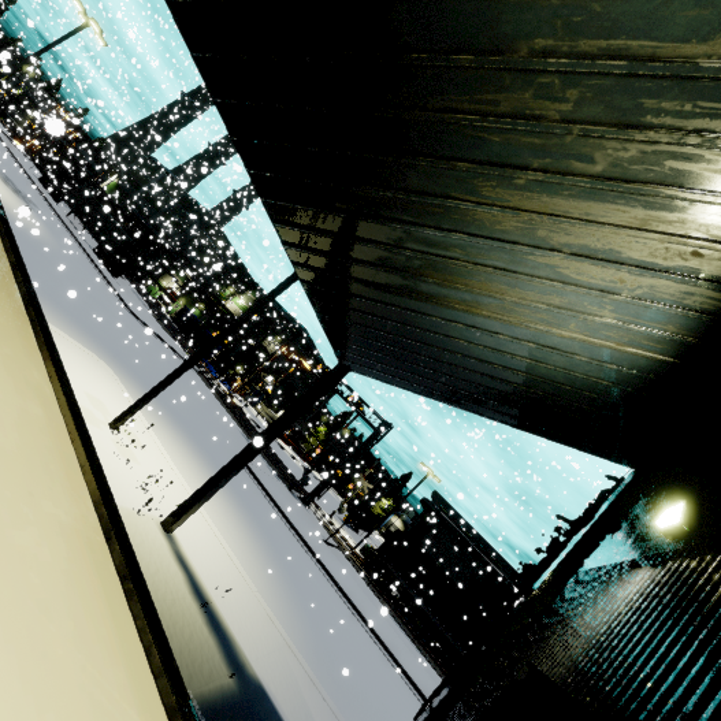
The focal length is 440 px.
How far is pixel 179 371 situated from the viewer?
1141cm

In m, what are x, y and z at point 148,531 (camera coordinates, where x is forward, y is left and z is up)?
(8.59, 4.20, -3.36)

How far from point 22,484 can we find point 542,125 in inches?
160

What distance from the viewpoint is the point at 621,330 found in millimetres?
5277

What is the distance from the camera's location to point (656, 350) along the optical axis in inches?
210

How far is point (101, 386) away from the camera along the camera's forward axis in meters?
12.9

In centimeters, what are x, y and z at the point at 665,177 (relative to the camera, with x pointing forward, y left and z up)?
(351, -241, 146)

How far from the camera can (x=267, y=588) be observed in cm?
1299

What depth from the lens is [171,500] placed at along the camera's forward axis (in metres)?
10.9

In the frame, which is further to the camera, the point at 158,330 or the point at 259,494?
the point at 158,330

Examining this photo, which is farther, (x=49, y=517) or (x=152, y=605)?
(x=152, y=605)

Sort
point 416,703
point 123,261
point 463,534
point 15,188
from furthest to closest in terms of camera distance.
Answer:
point 463,534 → point 123,261 → point 15,188 → point 416,703

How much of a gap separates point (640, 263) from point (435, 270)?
2269 millimetres

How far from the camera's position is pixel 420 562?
115 feet

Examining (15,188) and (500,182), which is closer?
(500,182)

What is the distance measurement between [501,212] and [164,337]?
38440mm

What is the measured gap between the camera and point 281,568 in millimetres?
15882

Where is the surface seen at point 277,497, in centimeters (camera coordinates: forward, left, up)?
(2500, 480, -776)

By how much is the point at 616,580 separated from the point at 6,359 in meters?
5.53

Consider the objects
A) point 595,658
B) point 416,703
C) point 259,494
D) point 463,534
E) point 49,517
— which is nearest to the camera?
point 49,517

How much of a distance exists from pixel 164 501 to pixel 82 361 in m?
5.68

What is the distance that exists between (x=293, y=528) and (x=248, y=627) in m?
13.9

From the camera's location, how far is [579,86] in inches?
126
